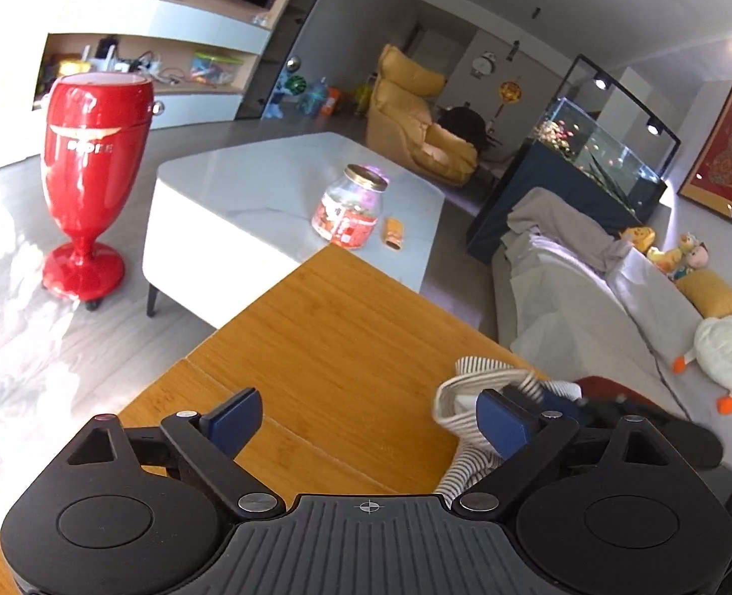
Operator: need distance the white coffee table at (266, 197) to the red goblet-shaped stand at (91, 182)
Report lengths in metres. A rough figure will do. Leave out the unit.
Robot: 0.40
Operator: Camera-to-white coffee table at (266, 197) range (metres)? A rough figure will do. Leave out the unit.
Robot: 0.76
Operator: nearer the camera? the fish tank at (598, 147) or the small orange packet at (394, 232)
Robot: small orange packet
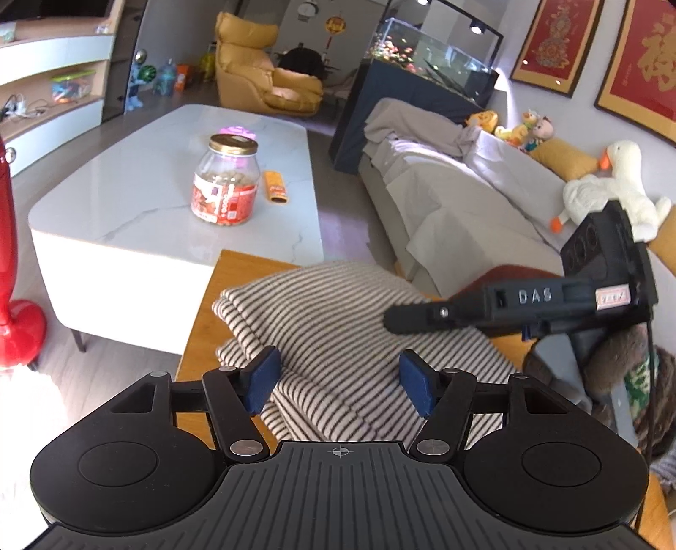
Operator: need distance the surface at (339, 8) to the red-labelled jar at (226, 186)
Report lengths in metres. A rough figure will do. Leave out the unit.
Robot: 5.75
Operator: Camera-to-wooden table at (199, 339) range (metres)? A rough figure will do. Leave out the unit.
Robot: 0.21
Operator: nearer the camera? the surface at (453, 319) or the red-labelled jar at (226, 186)
Robot: surface at (453, 319)
